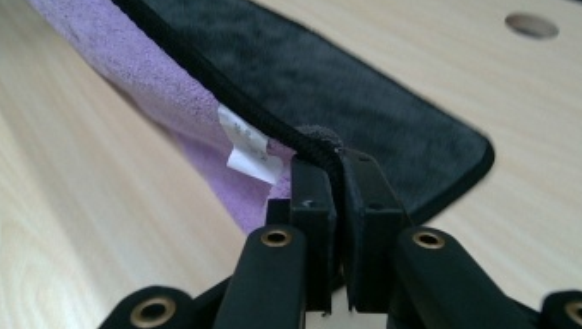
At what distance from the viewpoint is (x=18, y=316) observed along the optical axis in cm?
18.4

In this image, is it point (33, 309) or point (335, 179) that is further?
point (33, 309)

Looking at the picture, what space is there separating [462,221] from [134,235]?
0.189 m

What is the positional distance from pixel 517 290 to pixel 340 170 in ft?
0.509

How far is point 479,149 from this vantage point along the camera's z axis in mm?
251

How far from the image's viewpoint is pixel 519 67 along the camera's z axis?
1.027ft

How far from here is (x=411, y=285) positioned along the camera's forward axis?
0.064 m

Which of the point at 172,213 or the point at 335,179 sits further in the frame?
the point at 172,213

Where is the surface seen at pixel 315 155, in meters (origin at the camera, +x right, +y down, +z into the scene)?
(0.006, -0.003, 0.099)

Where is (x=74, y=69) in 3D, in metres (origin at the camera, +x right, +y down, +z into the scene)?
(-0.183, -0.081, 0.311)

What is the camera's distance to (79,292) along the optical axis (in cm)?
19.1

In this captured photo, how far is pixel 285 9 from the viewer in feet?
1.230

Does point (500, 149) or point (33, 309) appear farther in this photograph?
point (500, 149)

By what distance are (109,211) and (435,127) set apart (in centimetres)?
22.1

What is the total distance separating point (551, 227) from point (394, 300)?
19.3 centimetres

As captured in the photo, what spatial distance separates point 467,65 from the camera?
315 millimetres

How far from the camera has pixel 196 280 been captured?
0.196m
